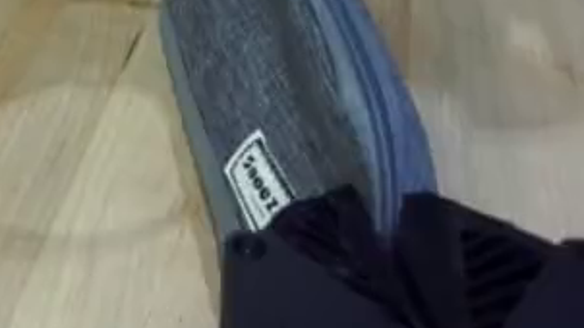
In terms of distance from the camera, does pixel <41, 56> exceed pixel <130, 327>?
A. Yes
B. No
A

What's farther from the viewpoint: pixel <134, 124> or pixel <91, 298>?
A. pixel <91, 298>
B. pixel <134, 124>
B

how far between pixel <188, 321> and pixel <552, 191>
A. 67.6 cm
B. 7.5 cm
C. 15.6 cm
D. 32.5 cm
C

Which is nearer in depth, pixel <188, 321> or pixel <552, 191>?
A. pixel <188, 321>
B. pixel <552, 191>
A

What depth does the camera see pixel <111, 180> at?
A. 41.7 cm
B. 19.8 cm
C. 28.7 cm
C

